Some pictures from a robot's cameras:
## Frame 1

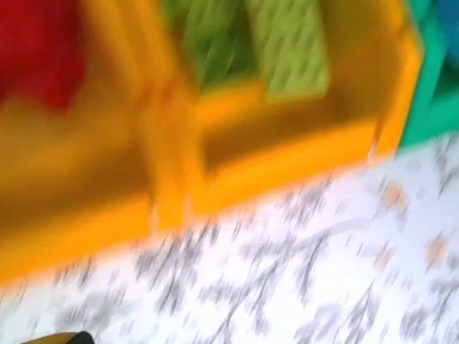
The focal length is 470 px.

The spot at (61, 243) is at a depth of 21.6 centimeters.
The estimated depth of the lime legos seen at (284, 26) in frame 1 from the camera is 22.5 centimeters.
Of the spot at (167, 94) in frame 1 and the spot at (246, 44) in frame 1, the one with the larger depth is the spot at (246, 44) in frame 1.
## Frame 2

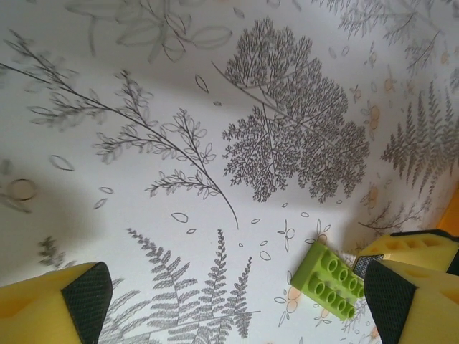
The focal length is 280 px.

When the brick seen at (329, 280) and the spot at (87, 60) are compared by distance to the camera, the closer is the spot at (87, 60).
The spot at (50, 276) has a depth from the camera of 7.9 centimeters.
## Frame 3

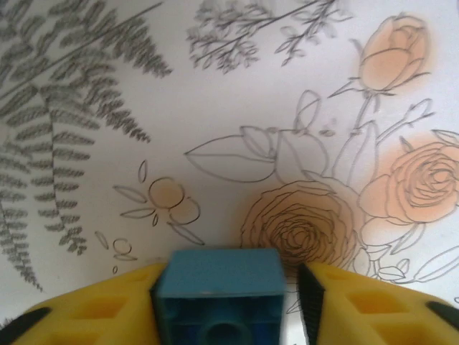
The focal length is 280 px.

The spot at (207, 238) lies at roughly 8.9 centimeters from the camera.
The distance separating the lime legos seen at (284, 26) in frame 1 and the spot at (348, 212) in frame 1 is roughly 11.8 centimeters.
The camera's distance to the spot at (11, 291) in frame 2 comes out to 7.1 centimeters.
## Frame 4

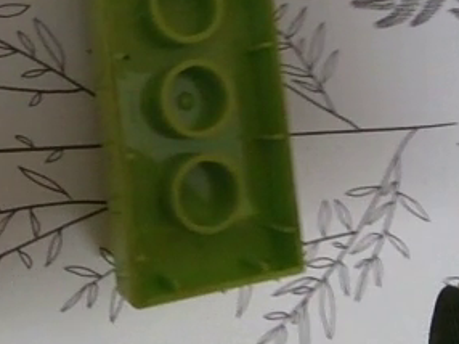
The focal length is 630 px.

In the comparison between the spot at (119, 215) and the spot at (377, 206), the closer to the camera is the spot at (119, 215).
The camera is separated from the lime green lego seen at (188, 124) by 11.0 centimeters.
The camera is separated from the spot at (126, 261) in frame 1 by 25.4 centimeters.
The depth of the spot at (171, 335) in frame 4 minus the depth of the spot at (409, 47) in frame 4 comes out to -2.2 centimeters.
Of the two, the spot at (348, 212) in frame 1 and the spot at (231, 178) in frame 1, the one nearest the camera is the spot at (231, 178) in frame 1.
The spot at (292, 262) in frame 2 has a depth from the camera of 17.2 centimeters.
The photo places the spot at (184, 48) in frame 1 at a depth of 24.8 centimeters.
